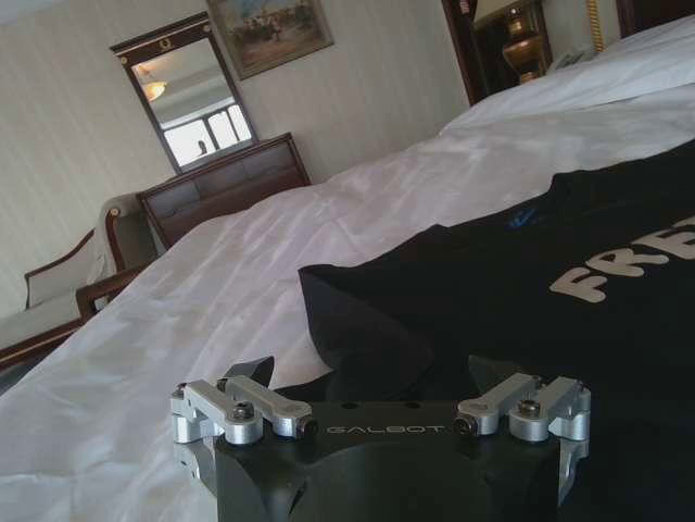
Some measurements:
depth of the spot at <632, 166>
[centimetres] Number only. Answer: 49
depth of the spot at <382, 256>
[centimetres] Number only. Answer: 49
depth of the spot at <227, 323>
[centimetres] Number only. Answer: 48
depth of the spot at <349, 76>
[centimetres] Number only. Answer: 338
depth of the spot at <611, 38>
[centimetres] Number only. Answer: 202
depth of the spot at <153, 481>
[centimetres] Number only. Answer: 27
